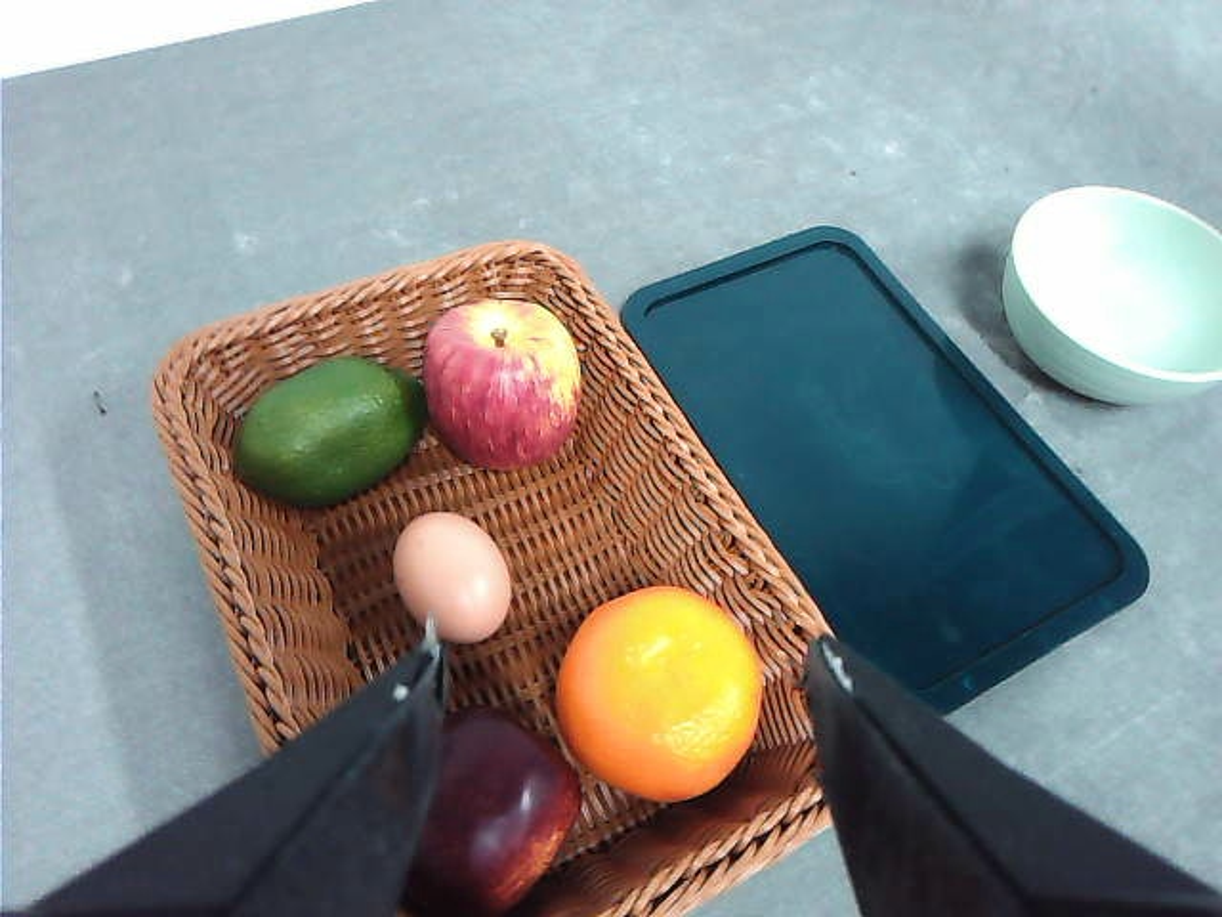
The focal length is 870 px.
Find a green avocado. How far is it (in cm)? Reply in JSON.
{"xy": [329, 430], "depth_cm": 36.3}
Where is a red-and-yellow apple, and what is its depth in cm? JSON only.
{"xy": [501, 381], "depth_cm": 36.3}
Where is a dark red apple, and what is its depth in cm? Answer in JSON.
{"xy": [501, 812], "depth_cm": 28.1}
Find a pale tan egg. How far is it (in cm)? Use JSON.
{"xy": [455, 577], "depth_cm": 34.5}
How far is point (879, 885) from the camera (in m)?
0.100
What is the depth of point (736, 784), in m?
0.335
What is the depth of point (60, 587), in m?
0.382
